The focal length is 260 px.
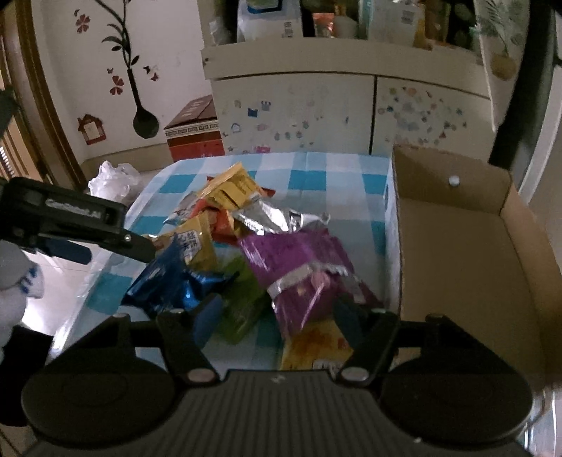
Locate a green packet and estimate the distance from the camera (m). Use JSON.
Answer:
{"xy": [242, 309], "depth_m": 0.221}

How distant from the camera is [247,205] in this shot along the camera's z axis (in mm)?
281

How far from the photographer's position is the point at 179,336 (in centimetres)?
7.4

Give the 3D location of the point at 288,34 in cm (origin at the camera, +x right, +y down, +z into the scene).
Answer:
(1.5, -31.8, 32.1)

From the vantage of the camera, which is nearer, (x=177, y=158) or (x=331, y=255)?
(x=331, y=255)

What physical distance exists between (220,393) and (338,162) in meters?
0.411

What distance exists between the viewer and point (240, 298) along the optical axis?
22.7 cm

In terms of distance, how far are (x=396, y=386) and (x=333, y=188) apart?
334 millimetres

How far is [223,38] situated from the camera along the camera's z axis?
330 mm

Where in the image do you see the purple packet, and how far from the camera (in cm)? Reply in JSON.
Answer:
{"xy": [299, 267], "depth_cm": 19.5}

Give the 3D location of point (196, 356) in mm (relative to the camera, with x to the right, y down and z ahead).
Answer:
(-22, 33, 64)

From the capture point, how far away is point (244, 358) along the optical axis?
20.4 cm

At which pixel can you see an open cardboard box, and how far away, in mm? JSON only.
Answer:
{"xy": [457, 264], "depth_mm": 238}

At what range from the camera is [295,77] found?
0.351 meters

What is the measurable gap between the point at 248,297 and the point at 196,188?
0.794ft

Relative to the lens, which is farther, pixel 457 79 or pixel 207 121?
pixel 207 121

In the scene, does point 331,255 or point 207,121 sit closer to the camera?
point 331,255

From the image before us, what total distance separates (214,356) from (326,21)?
1.511 ft

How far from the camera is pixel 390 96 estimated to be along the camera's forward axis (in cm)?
34.8

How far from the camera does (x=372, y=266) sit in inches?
10.29
